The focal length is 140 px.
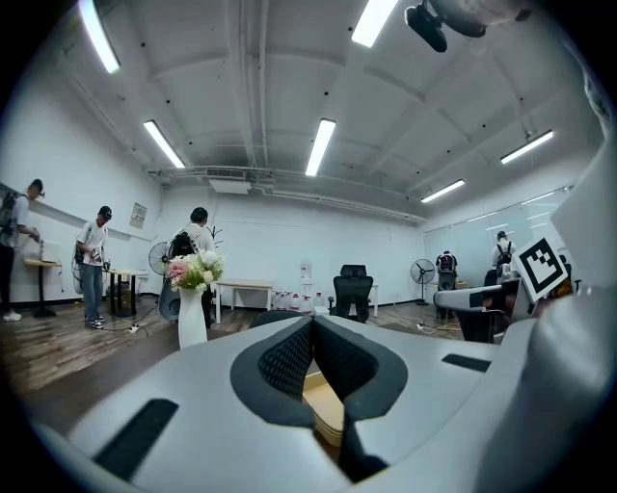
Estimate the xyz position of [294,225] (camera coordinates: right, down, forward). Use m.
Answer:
(-0.363, -0.475, 3.485)

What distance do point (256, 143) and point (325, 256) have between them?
9.490 feet

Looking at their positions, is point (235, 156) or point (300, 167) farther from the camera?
point (300, 167)

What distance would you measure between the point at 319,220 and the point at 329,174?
4.152ft

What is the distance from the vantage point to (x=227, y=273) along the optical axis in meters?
2.974

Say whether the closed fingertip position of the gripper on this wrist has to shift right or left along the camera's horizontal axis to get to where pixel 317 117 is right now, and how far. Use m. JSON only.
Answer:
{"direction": "right", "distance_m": 0.131}

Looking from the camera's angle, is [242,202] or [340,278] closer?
[340,278]

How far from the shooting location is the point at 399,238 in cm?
406.3

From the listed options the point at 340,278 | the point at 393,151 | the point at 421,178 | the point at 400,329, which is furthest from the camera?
the point at 421,178

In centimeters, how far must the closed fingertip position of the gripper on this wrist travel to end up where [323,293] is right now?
333.9

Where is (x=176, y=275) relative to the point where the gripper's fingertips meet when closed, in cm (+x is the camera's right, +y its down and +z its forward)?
(-34.2, 2.4, 17.8)

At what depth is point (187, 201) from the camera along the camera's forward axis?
2989 mm

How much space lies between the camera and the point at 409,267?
3928 mm

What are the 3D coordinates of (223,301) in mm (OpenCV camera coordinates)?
(-1903, 1251, 2822)

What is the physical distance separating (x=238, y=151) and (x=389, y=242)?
14.727 feet

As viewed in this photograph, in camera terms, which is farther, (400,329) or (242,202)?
(242,202)

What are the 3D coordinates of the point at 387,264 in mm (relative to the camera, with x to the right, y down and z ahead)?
(2170, 533, 3781)

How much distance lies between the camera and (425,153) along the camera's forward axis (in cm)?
248.3

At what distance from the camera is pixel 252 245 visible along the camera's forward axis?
3.203 metres

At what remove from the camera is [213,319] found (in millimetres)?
2130

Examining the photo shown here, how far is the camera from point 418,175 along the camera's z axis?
10.722 ft

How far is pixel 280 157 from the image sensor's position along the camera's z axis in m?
2.956

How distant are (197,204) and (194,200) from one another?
152 mm

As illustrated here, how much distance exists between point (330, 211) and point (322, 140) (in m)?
2.140

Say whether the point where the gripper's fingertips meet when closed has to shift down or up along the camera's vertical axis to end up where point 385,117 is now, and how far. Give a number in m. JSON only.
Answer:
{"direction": "up", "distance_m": 2.305}

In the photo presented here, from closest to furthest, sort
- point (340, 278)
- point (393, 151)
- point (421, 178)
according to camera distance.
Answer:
point (340, 278), point (393, 151), point (421, 178)

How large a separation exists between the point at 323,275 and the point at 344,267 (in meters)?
1.633
